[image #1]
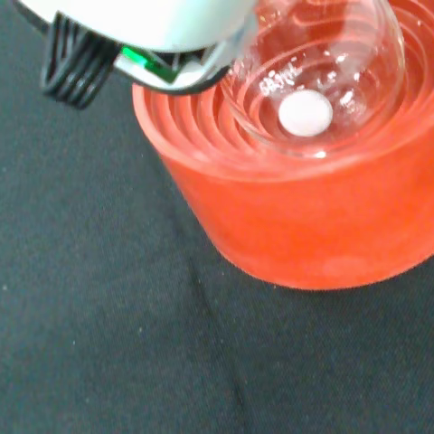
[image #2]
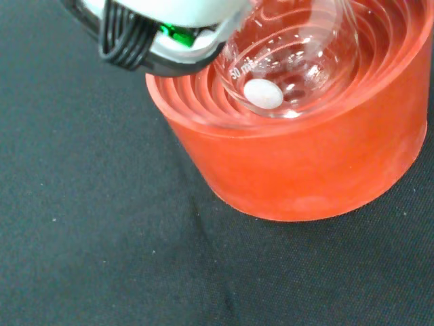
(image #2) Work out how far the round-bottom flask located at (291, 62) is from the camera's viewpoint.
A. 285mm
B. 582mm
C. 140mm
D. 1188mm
C. 140mm
